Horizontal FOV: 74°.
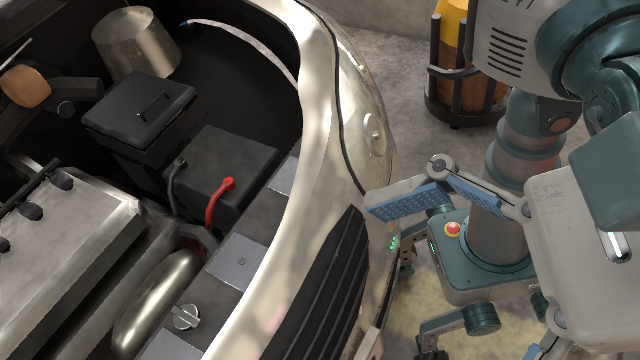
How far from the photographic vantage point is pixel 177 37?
136.9cm

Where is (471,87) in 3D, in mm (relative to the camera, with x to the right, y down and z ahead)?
(610, -373, 1723)

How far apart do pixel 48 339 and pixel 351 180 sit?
25.46 inches

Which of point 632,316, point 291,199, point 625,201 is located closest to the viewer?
point 625,201

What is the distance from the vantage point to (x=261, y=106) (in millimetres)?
1316

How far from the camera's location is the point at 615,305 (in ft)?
0.505

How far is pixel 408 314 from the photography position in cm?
145.8

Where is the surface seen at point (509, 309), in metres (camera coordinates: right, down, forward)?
(0.625, 0.427, 1.411)

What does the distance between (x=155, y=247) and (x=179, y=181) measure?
0.148 metres

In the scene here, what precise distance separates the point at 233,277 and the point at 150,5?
1185mm

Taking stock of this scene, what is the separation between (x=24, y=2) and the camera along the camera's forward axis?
104.4cm

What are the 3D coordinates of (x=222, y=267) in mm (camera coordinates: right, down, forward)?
(-174, 156, 761)

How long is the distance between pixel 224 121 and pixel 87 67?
537 millimetres

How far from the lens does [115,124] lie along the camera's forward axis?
98.7 cm

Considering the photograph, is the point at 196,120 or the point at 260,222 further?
the point at 196,120

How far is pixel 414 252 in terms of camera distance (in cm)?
150.5

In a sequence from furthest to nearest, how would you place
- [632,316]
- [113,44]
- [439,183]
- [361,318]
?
[113,44]
[361,318]
[439,183]
[632,316]

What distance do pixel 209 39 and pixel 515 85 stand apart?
3.297 ft

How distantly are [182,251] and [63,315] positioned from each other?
0.774 ft

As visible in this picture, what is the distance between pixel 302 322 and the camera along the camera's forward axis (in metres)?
0.714

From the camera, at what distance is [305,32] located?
978 millimetres

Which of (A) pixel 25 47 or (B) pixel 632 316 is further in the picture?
(A) pixel 25 47

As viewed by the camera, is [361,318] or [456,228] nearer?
[361,318]
